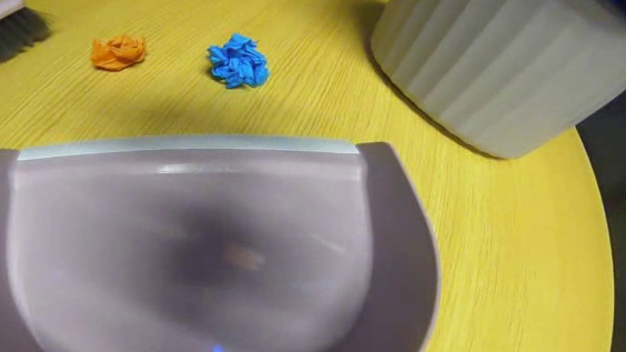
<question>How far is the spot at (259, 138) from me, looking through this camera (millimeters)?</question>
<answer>about 179 mm</answer>
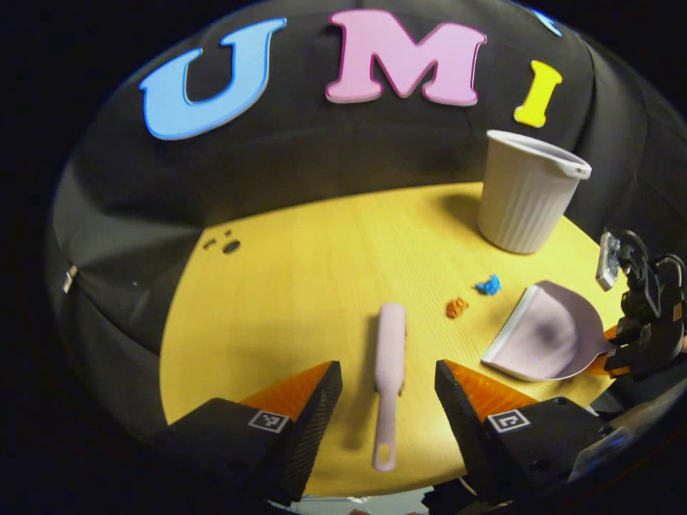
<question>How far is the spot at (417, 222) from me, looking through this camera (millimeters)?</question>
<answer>about 434 mm</answer>
